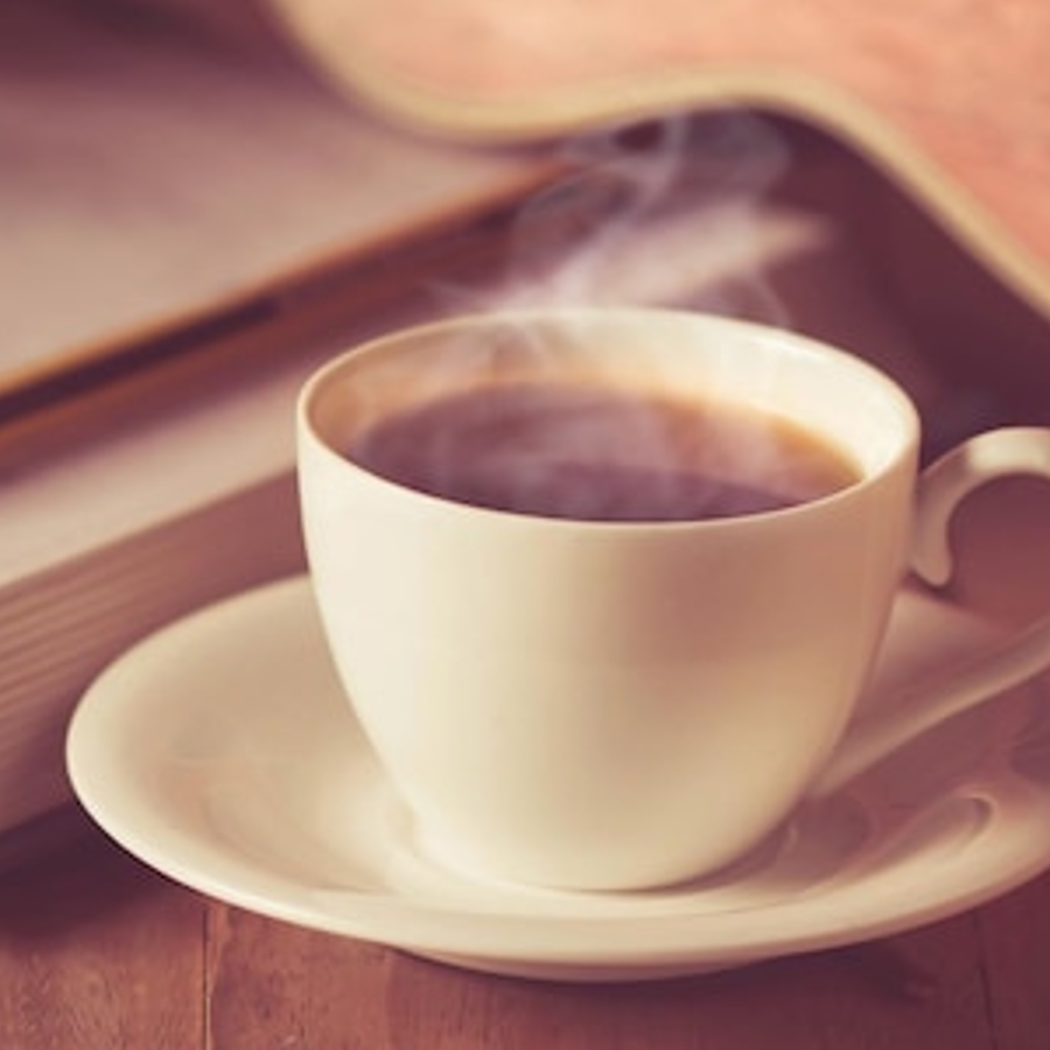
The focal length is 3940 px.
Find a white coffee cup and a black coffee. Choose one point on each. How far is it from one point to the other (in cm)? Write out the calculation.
White coffee cup: at (656, 610), depth ~ 51.0 cm
Black coffee: at (600, 453), depth ~ 55.1 cm
Difference in the image plane ~ 2.0 cm
Depth difference = 55.1 - 51.0 = 4.1 cm
Total distance = sqrt(difference in the image plane**2 + depth difference**2) = sqrt(2.0**2 + 4.1**2) = 4.6 cm
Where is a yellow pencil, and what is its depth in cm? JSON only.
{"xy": [148, 358], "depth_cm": 63.5}
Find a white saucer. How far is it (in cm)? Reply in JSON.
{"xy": [351, 862], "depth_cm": 54.5}
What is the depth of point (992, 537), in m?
0.661
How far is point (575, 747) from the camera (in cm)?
52.2
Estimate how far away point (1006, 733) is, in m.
0.551
